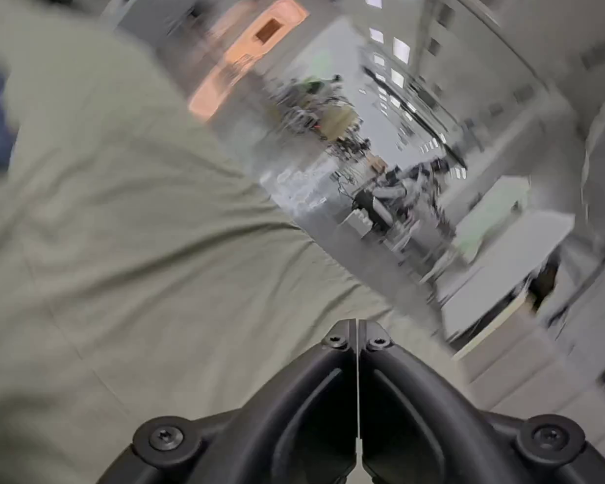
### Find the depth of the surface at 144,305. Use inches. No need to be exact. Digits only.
15

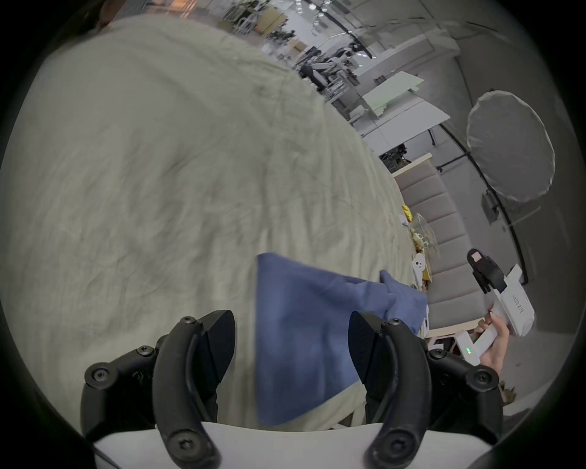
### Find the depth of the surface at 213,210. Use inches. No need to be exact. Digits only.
5

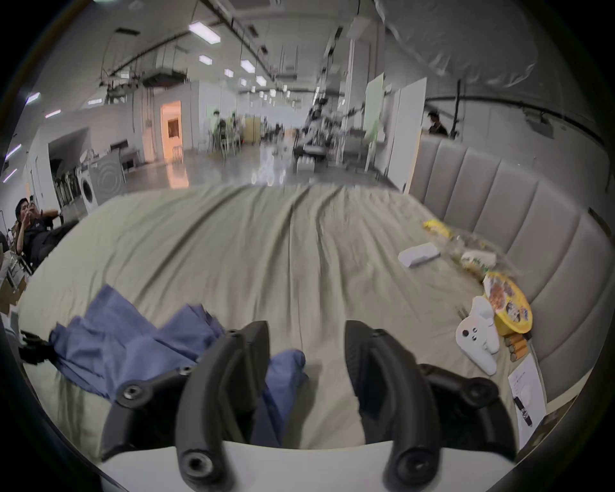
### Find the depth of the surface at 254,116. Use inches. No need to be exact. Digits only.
208

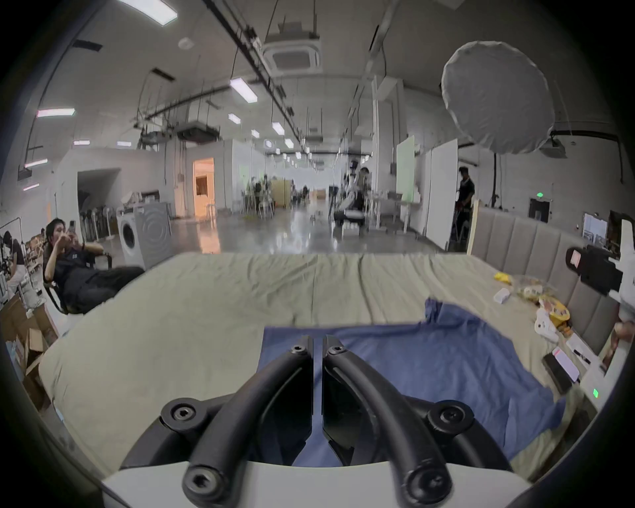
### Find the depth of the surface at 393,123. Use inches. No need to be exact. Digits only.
189

